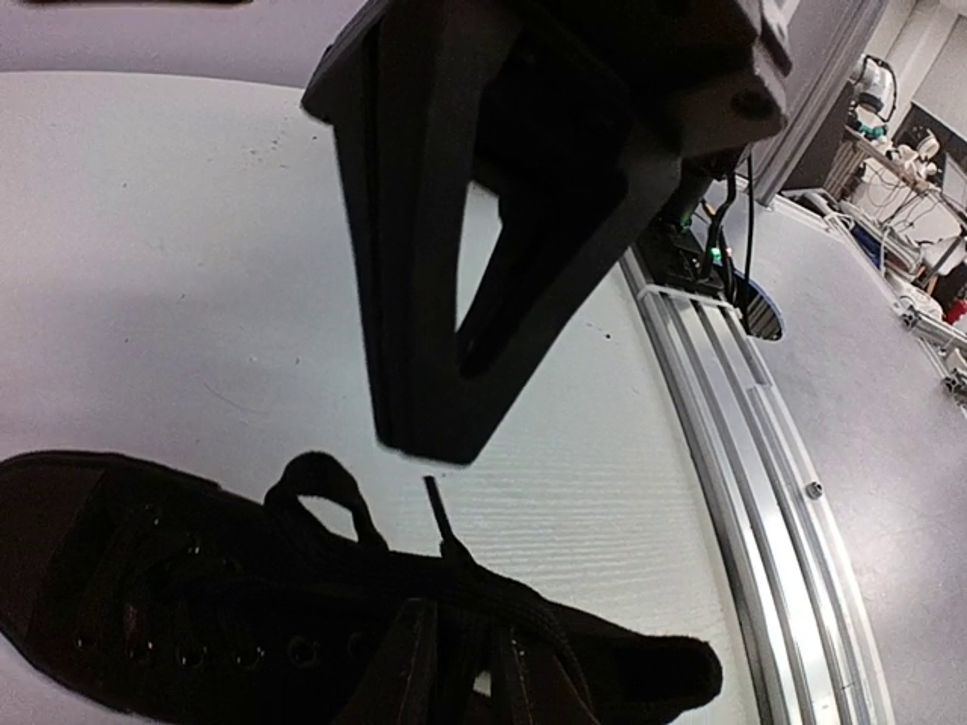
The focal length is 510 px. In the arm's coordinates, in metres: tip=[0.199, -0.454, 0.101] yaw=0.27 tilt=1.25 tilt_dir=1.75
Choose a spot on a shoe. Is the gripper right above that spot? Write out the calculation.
Shoe: pixel (176, 600)
Spot straight below the gripper: (402, 678)
Gap right in the image: about -0.072 m
Gap up in the image: about 0.003 m
Image right, in the arm's axes = (cos(yaw), sin(yaw)) = (cos(0.27), sin(0.27)) = (0.964, 0.267)
Image up, in the arm's axes = (-sin(yaw), cos(yaw)) = (-0.267, 0.964)
Move = gap right * image right + gap up * image up = -0.072 * (0.964, 0.267) + 0.003 * (-0.267, 0.964) = (-0.070, -0.016) m
New position = tip + move = (0.199, -0.454) + (-0.070, -0.016) = (0.129, -0.470) m
Distance to move = sqrt((-0.070)^2 + (-0.016)^2) = 0.072 m
Lined up (within 0.02 m)? 0.072 >= 0.02, so no
